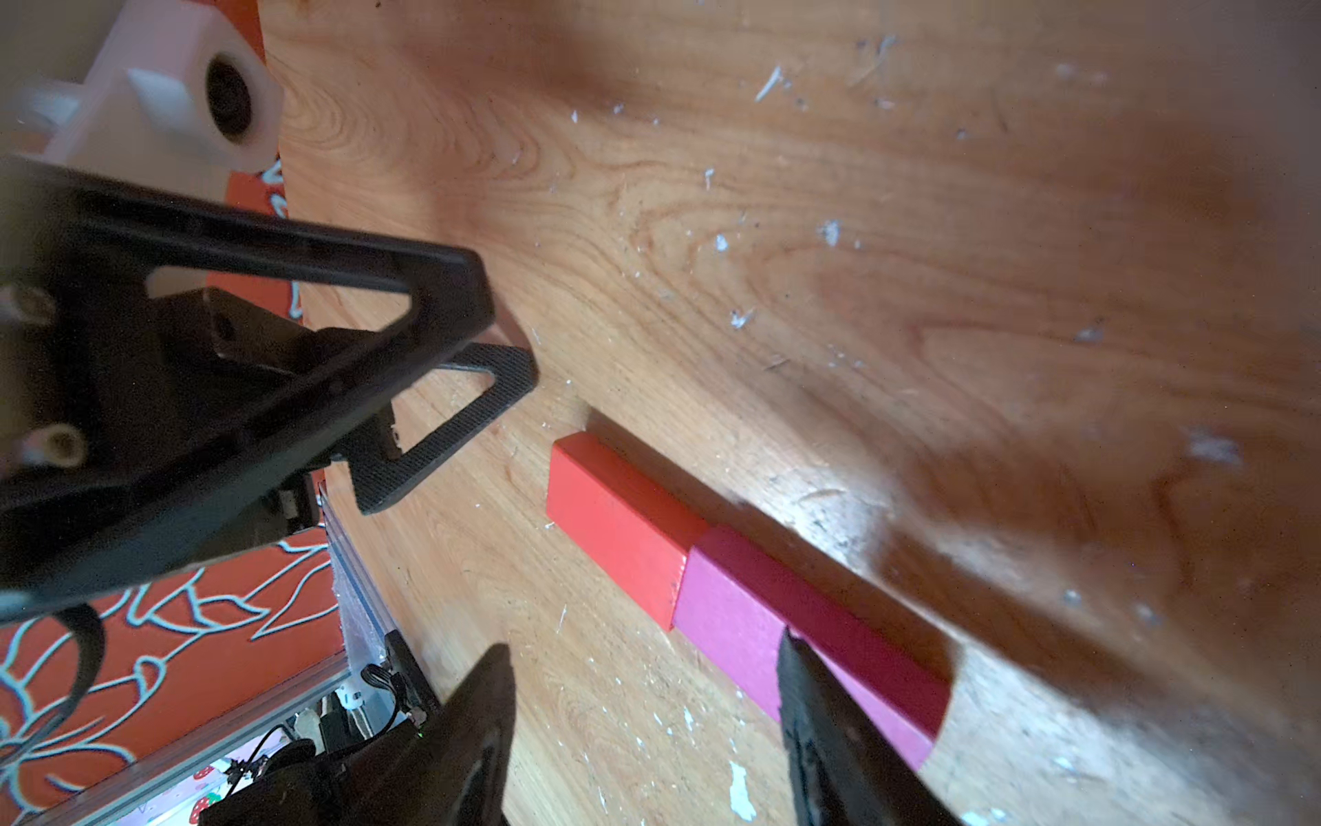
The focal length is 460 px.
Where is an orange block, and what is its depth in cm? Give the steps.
Position in the image: (635, 528)
Endpoints: (552, 450), (682, 573)
Size in pixels = √((682 - 552)² + (573 - 450)²) = 179 px
Actual size ≈ 5.8 cm
Depth = focal length × actual size / size in pixels = 460 × 5.8 / 179 = 14.9 cm
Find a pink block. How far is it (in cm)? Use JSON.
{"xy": [740, 595], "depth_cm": 11.5}
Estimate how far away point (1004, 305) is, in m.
0.082
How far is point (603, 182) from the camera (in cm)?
14.2
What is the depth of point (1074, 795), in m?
0.089
